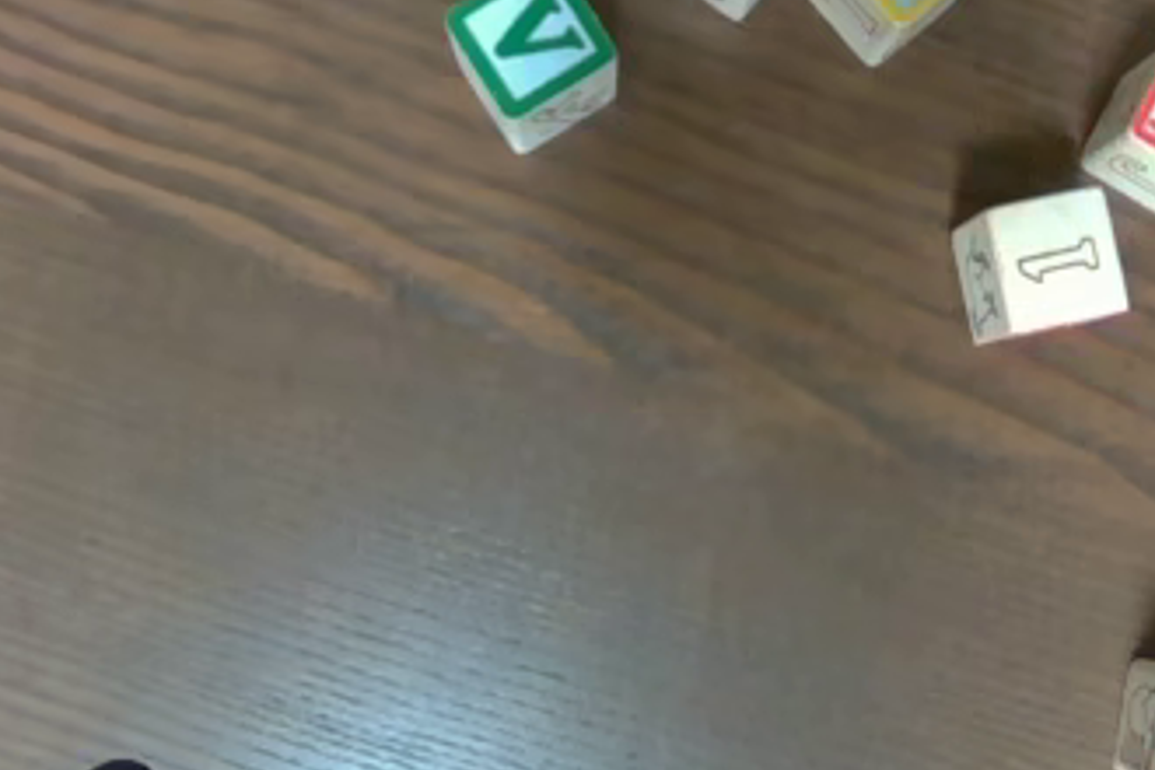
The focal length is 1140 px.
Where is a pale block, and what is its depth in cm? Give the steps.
Location: (1037, 250)
Opposite edges: (1025, 204), (1052, 328)
Size in the image = √((1052 − 1025)² + (328 − 204)²) = 127 px
True size ≈ 2.9 cm
Distance = focal length × true size / size in the image = 1140 × 2.9 / 127 = 26.0 cm
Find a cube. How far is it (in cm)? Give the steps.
Location: (533, 43)
Opposite edges: (473, 90), (593, 18)
Size in the image = √((593 − 473)² + (90 − 18)²) = 140 px
True size ≈ 3.2 cm
Distance = focal length × true size / size in the image = 1140 × 3.2 / 140 = 26.1 cm
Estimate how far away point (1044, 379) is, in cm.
29.5
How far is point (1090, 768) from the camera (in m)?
0.293
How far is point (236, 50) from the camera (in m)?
0.289
